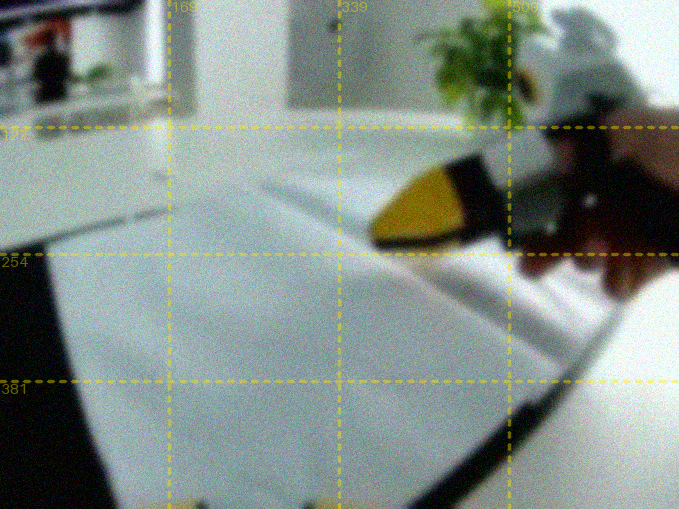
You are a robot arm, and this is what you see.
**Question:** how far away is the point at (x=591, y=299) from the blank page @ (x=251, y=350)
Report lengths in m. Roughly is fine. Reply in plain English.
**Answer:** 0.22 metres or so.

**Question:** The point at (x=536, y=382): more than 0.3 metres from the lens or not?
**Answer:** no

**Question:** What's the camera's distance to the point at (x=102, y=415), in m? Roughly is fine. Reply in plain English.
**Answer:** Depth: 0.14 metres.

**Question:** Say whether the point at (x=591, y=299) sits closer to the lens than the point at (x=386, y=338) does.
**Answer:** no

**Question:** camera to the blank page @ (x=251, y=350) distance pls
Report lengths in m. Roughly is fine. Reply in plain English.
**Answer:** 0.18 metres or so.

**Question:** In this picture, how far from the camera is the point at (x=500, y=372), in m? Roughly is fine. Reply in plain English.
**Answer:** About 0.18 metres.

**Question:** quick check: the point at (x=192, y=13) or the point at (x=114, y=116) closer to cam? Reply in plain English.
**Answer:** The closer one is the point at (x=192, y=13).

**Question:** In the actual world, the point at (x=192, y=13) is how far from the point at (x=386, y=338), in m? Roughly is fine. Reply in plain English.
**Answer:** Roughly 2.86 metres.

